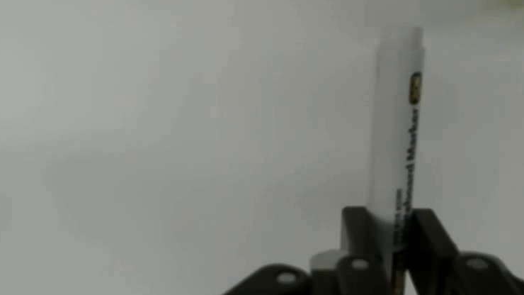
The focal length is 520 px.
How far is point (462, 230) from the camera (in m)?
0.36
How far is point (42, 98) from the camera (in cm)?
35.8
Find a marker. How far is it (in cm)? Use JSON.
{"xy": [400, 47], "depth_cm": 14.7}
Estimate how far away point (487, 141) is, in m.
0.33
